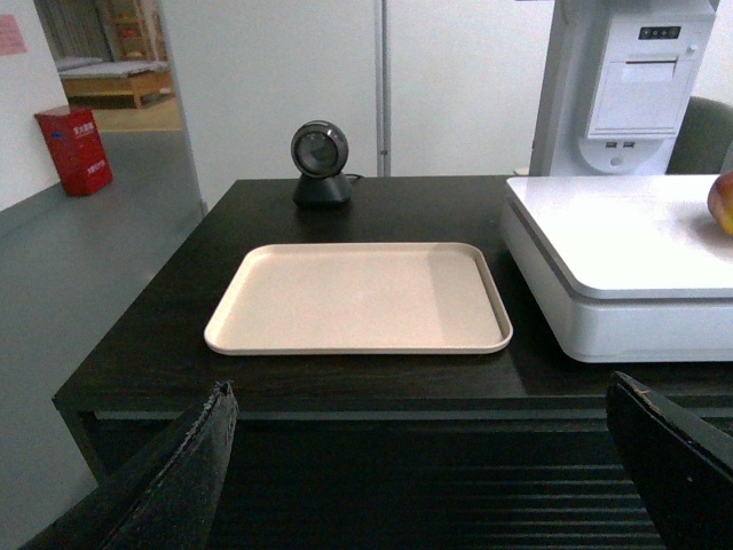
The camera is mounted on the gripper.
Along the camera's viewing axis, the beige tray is 20.4 in out.
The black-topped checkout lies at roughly 15.9 in from the camera.
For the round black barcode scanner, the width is 3.2 in.
